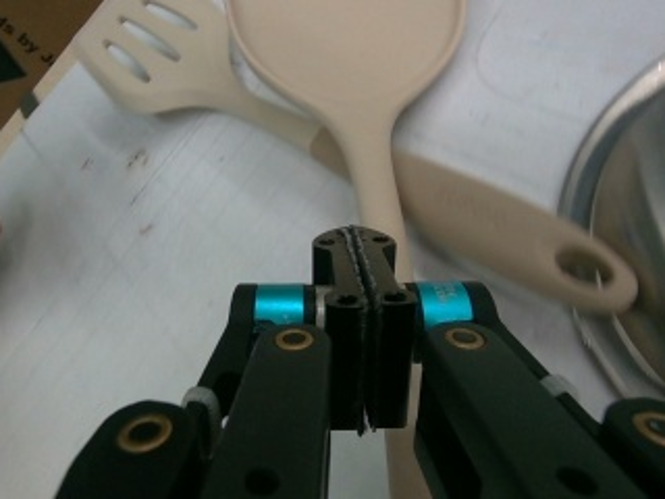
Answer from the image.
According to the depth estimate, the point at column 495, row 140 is 16 cm from the camera.
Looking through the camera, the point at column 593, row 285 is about 12 cm away.
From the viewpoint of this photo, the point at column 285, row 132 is 20 cm away.
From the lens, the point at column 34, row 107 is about 40 cm away.
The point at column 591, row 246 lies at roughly 12 cm from the camera.
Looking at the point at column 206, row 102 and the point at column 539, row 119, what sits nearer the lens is the point at column 539, row 119.
